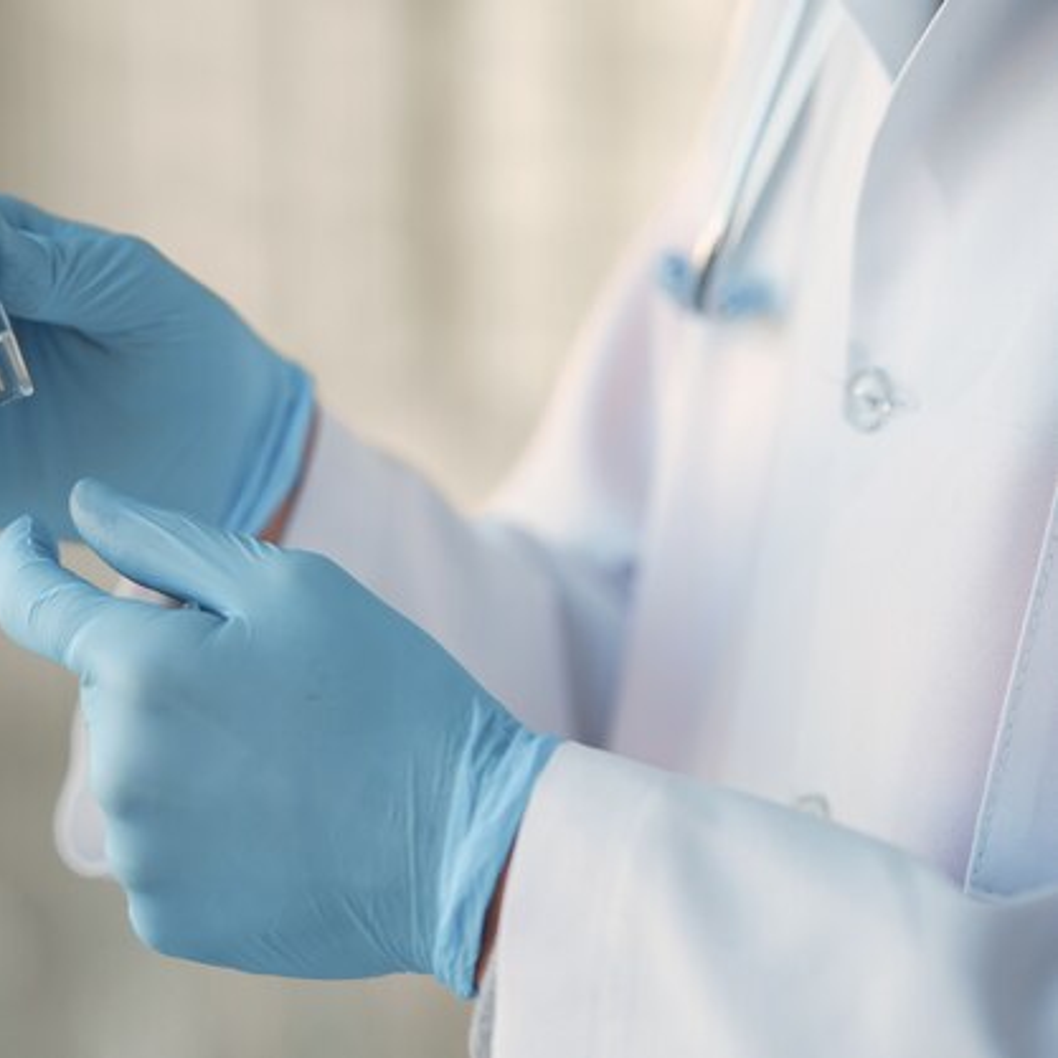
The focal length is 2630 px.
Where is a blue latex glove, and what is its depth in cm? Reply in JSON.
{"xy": [272, 752], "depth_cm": 61.1}
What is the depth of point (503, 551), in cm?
86.6
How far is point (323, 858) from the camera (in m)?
0.613
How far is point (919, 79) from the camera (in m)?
0.690
